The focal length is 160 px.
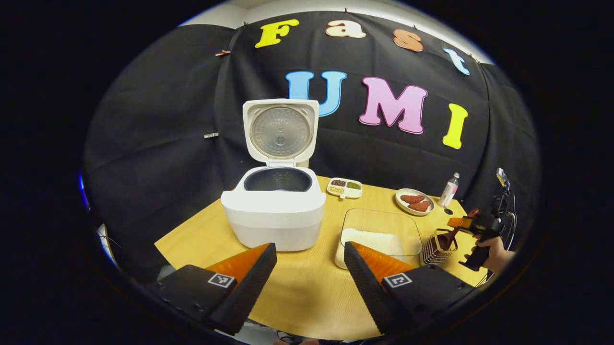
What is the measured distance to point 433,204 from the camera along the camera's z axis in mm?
525

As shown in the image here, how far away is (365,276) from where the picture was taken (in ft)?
0.260

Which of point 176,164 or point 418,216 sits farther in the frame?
point 176,164

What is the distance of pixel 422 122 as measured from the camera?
0.579 m

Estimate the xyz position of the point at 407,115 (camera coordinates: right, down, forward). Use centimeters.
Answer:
(50.7, -34.6, 59.8)

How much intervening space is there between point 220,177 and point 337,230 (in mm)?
908

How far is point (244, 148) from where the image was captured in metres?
0.925

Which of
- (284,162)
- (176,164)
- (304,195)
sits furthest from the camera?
(176,164)

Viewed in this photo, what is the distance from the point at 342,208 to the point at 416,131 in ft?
1.940

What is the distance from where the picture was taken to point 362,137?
73.3 cm

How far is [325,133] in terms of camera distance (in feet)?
2.558

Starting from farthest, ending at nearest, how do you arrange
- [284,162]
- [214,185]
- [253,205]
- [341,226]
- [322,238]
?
1. [214,185]
2. [284,162]
3. [341,226]
4. [322,238]
5. [253,205]

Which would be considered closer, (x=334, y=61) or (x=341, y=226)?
(x=341, y=226)

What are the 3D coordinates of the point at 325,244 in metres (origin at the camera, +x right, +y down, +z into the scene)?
(0.052, 0.220, 0.390)

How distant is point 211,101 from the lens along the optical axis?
743 millimetres

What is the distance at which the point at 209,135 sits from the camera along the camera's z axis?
0.810 m

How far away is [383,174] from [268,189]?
0.616 m

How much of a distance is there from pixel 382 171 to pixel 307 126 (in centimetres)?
53.9

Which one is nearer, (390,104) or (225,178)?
(390,104)

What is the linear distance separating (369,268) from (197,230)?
51.3cm

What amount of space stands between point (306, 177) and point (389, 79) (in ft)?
2.287

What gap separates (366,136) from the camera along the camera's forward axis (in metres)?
0.722

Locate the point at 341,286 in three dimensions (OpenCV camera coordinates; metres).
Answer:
(0.080, 0.287, 0.256)
